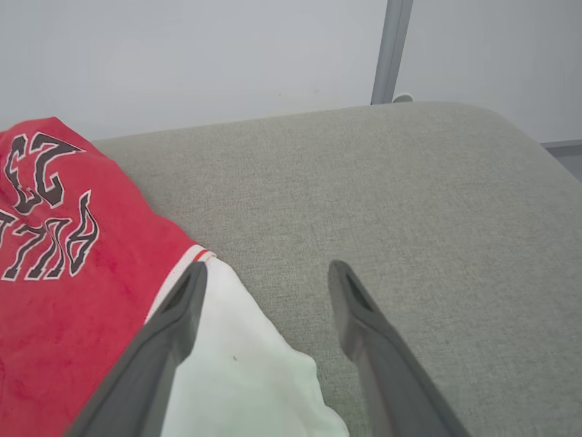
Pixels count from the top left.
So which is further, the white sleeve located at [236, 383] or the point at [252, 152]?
the point at [252, 152]
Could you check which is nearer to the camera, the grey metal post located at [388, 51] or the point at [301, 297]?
the point at [301, 297]
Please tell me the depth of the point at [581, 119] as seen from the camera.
78.0 cm
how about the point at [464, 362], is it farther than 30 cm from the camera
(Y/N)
N
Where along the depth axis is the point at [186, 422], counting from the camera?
16.3 cm
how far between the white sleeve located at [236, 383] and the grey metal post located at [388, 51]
57.9 cm
